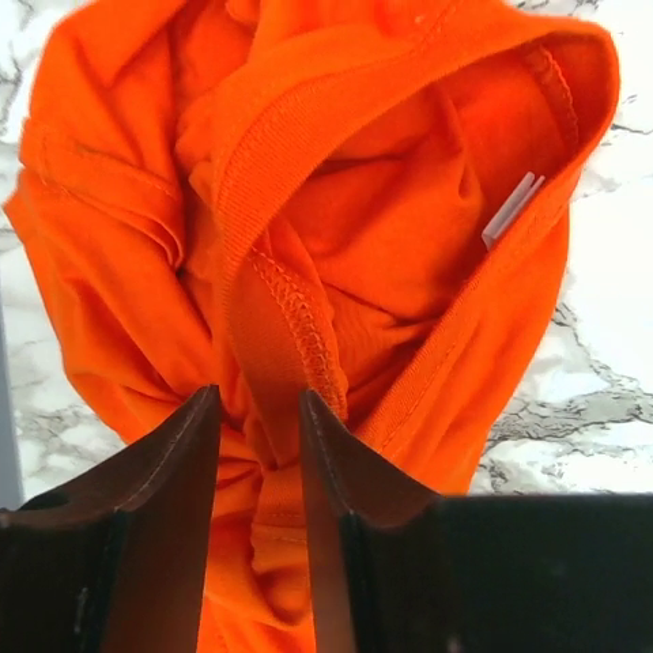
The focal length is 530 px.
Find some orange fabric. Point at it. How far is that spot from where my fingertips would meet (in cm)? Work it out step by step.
Where the fingertips would meet: pixel (254, 400), depth ≈ 14.9 cm
Orange fabric: pixel (263, 182), depth ≈ 13.2 cm
Ahead = object depth - fingertip depth = 13.2 - 14.9 = -1.7 cm
Right of the fingertips ≈ 0.3 cm
Down from the fingertips ≈ -5.6 cm
Distance = sqrt(ahead^2 + right^2 + down^2) = sqrt((-1.7)^2 + 0.3^2 + (-5.6)^2) = 5.9 cm
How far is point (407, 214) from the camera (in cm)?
16.7
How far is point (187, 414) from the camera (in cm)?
11.9
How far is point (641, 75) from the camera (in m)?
0.182
